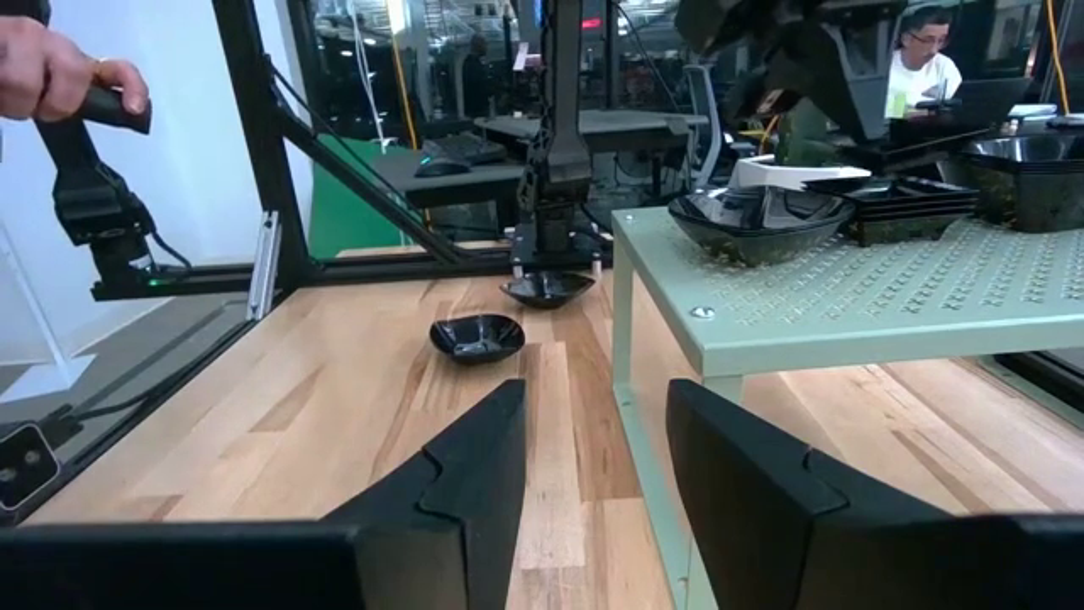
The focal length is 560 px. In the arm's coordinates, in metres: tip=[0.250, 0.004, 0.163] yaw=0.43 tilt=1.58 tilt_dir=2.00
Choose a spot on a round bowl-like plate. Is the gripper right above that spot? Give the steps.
Round bowl-like plate: at (757, 216)
Going straight down, the gripper lands: below the picture
Error right in the picture ≈ 0.095 m
Error up in the picture ≈ 0.175 m
Picture right, in the arm's axes = (cos(yaw), sin(yaw)) = (cos(0.43), sin(0.43)) = (0.909, 0.417)
Picture up, in the arm's axes = (-sin(yaw), cos(yaw)) = (-0.417, 0.909)
Move = error right × picture right + error up × picture up = 0.095 × (0.909, 0.417) + 0.175 × (-0.417, 0.909) = (0.013, 0.199) m
Target = tip + move = (0.250, 0.004) + (0.013, 0.199) = (0.263, 0.203) m
Distance to move = √(0.013² + 0.199²) = 0.199 m
Lined up (within 0.02 m)? 0.199 ≥ 0.02, so no
